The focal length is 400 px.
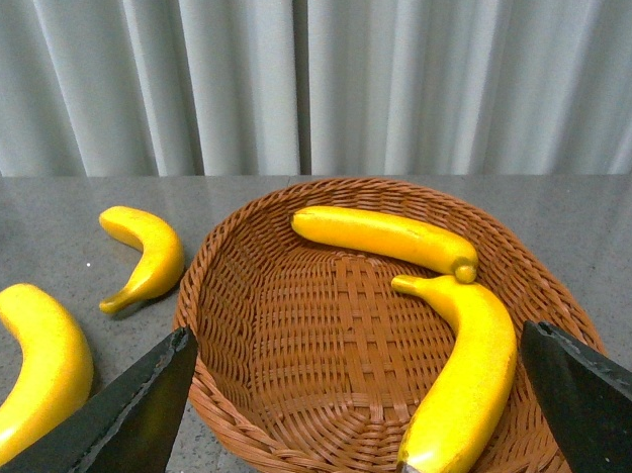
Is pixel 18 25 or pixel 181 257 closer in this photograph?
pixel 181 257

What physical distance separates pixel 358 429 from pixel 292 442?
0.040m

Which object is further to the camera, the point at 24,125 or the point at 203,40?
the point at 24,125

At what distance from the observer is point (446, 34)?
22.59 inches

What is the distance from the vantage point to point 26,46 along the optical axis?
1.968 feet

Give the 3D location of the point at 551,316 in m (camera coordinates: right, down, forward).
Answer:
(0.149, 0.051, 0.252)

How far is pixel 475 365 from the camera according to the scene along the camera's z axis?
0.749 ft

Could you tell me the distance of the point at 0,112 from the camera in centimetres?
61.3

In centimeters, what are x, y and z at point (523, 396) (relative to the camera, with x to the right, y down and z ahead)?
(12.2, 9.5, 23.4)

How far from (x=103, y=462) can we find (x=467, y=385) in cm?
19.7

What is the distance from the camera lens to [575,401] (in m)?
0.082

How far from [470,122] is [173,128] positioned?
0.457 metres

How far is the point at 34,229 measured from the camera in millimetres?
487

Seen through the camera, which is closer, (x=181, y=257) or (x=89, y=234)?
(x=181, y=257)

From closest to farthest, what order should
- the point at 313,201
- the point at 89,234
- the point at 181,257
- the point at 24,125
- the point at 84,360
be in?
the point at 84,360, the point at 181,257, the point at 313,201, the point at 89,234, the point at 24,125

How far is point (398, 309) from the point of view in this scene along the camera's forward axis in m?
0.334

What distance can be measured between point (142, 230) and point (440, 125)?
1.543ft

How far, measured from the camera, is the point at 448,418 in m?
0.198

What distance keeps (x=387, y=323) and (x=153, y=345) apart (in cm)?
18.6

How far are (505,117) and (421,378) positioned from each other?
1.656 feet

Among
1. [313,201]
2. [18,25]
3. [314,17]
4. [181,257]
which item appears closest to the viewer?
[181,257]

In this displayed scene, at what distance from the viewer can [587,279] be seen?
38.6cm

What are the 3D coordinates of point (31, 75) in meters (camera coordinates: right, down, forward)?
(-0.438, -0.249, 0.617)
